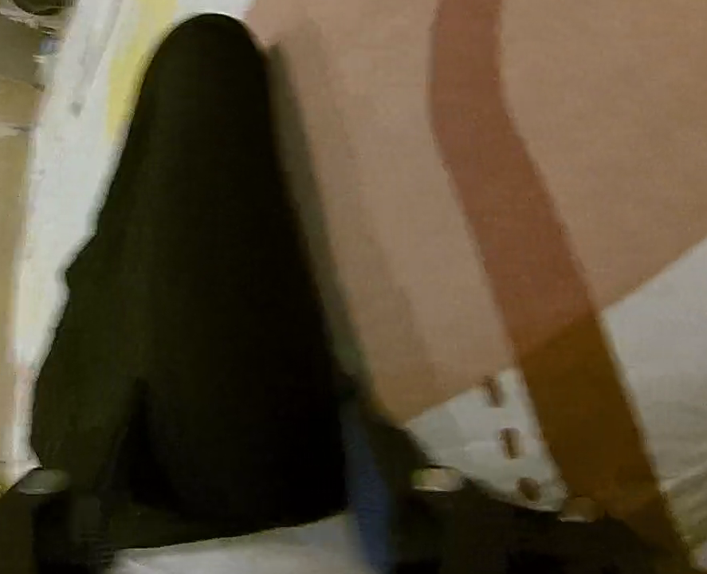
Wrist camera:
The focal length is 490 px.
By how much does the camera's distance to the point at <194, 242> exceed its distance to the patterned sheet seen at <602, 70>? ~1.6 in
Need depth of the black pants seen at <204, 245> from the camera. ~4.9 in
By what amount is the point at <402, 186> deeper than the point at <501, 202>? ~0.9 in
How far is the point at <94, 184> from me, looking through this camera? ~18.3 in
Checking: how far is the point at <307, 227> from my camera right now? ~6.1 in
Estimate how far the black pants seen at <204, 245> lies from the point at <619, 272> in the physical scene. ~3.9 in
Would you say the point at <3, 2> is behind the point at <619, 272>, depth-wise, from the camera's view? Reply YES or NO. YES
